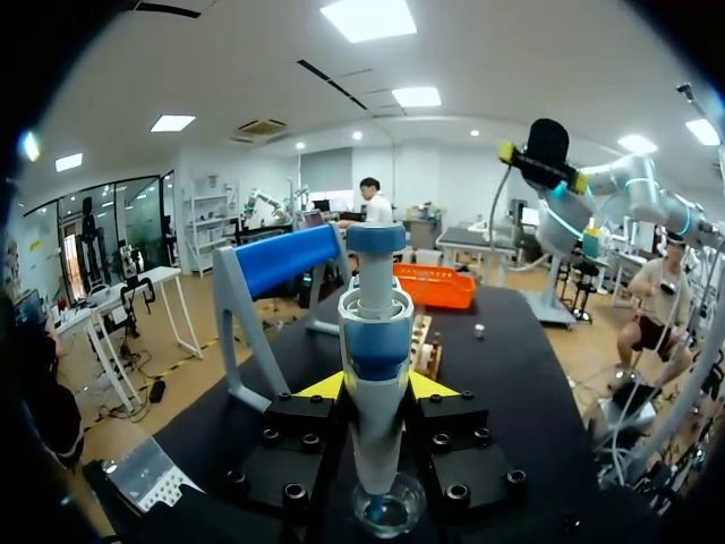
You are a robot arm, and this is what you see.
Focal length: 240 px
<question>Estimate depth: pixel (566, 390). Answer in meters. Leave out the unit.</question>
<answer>0.34</answer>
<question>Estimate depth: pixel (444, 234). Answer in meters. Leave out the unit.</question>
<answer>2.36</answer>
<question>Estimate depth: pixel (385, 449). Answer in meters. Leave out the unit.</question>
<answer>0.10</answer>
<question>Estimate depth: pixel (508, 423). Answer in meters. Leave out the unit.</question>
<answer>0.30</answer>
